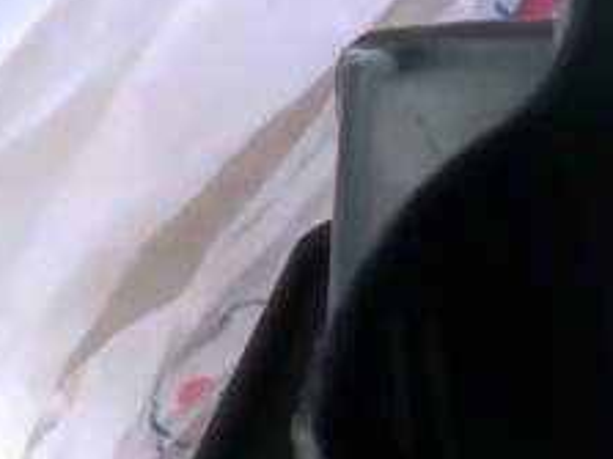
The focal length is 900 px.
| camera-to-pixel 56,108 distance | 10.4 inches |
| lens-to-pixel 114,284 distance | 12.0 inches |
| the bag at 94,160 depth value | 11.2 inches |
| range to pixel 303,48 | 11.5 inches |
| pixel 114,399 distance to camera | 11.5 inches |
